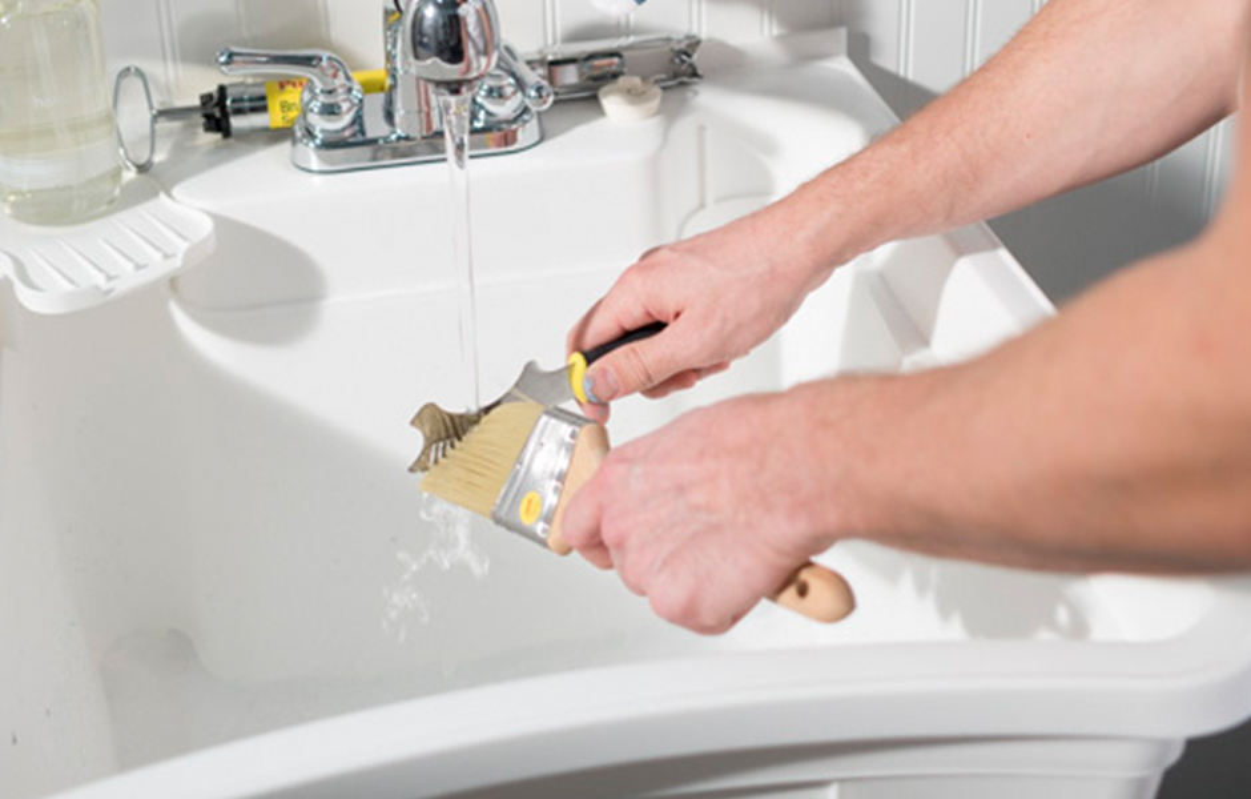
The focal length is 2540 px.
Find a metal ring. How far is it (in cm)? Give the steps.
Position in the image: (151, 119)
Edges: (131, 64), (140, 172)
Size in the image = √((140 − 131)² + (172 − 64)²) = 108 px
Real size ≈ 7.1 cm
Depth = focal length × real size / size in the image = 2540 × 7.1 / 108 = 167.0 cm
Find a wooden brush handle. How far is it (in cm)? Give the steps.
Position in the image: (792, 595)
Edges: (568, 473), (851, 611)
Size in the image = √((851 − 568)² + (611 − 473)²) = 315 px
Real size ≈ 15.1 cm
Depth = focal length × real size / size in the image = 2540 × 15.1 / 315 = 121.8 cm
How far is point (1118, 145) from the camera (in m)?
1.464
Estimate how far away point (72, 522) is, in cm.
162.1
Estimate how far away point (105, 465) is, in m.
1.648
